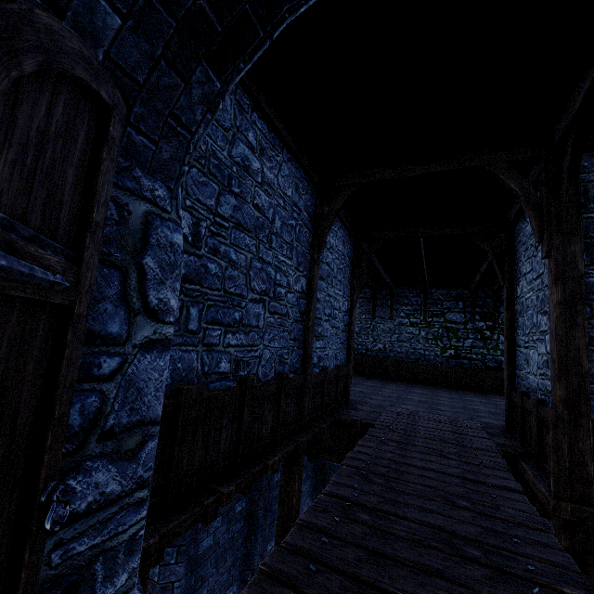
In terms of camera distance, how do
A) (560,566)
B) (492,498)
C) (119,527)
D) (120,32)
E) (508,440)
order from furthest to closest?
(508,440)
(492,498)
(560,566)
(119,527)
(120,32)

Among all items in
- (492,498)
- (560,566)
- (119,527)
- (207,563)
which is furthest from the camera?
(207,563)

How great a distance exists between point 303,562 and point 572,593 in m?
1.78

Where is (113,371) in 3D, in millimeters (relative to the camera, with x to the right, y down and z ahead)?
(-869, 354, 1408)

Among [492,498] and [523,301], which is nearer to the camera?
[492,498]

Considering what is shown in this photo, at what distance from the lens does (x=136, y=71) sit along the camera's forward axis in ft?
4.48

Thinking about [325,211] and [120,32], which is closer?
[120,32]

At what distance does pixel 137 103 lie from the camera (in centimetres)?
142

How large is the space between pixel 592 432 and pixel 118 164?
5.71 m

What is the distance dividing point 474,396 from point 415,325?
473 centimetres

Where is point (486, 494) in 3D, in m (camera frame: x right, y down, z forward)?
(2.07, 2.15, 3.24)

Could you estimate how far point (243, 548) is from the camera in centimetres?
598

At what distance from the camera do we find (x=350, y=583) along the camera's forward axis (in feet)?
6.16

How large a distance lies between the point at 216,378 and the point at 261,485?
13.7 ft

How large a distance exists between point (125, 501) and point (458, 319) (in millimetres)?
16430

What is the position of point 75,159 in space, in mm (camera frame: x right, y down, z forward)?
(-772, -481, 1036)

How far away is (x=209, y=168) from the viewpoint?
3.27 m

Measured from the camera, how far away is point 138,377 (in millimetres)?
1528

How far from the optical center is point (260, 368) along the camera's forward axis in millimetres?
4309

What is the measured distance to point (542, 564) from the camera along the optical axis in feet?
7.22

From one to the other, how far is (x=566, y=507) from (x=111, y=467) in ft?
17.1

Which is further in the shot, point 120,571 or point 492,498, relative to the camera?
point 492,498

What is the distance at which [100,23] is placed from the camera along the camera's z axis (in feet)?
3.92
